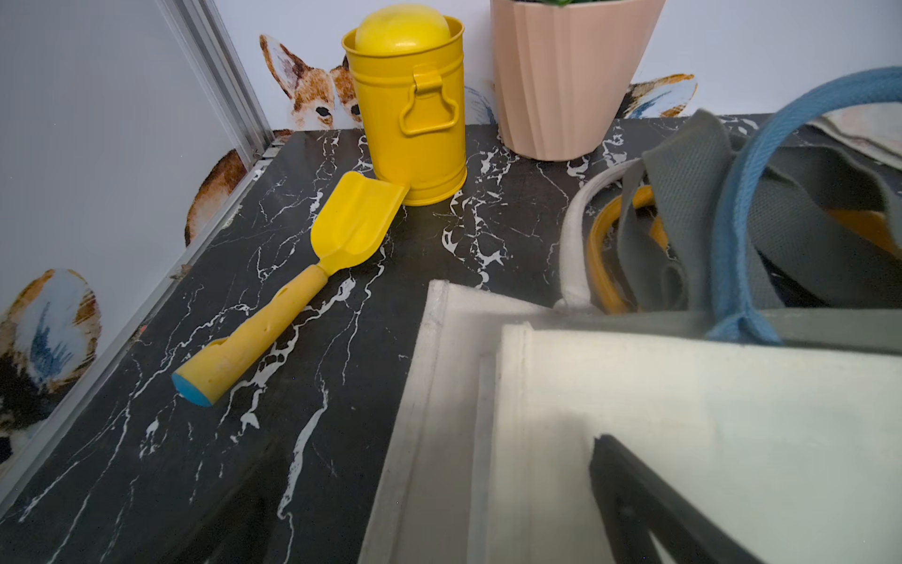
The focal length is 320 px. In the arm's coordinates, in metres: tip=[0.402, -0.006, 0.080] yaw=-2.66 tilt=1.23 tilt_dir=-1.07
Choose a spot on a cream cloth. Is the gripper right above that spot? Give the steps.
Cream cloth: at (683, 415)
Spot straight below the gripper: (451, 502)
Error right in the image ≈ 0.078 m
Error up in the image ≈ 0.010 m
Image right, in the arm's axes = (cos(yaw), sin(yaw)) = (cos(-2.66), sin(-2.66)) = (-0.886, -0.463)
Image up, in the arm's axes = (-sin(yaw), cos(yaw)) = (0.463, -0.886)
Move = error right × image right + error up × image up = 0.078 × (-0.886, -0.463) + 0.010 × (0.463, -0.886) = (-0.064, -0.045) m
New position = tip + move = (0.402, -0.006) + (-0.064, -0.045) = (0.338, -0.051) m
Distance to move = √((-0.064)² + (-0.045)²) = 0.078 m
Lined up (within 0.02 m)? 0.078 ≥ 0.02, so no
